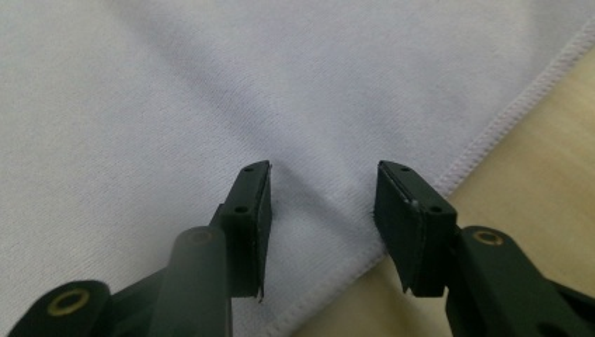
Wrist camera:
The point at [418, 214] appears at a camera distance of 0.073 m.
From the viewpoint of this photo, the point at [21, 40] is 0.181 m away.
The point at [444, 16] is at a depth of 0.156 m.
Between the point at [281, 159] and the point at [112, 54], the one more in the foreground is the point at [281, 159].
In this image, the depth of the point at [365, 72] is roughly 0.147 m.
The camera sees the point at [379, 54] at a depth of 0.151 m.
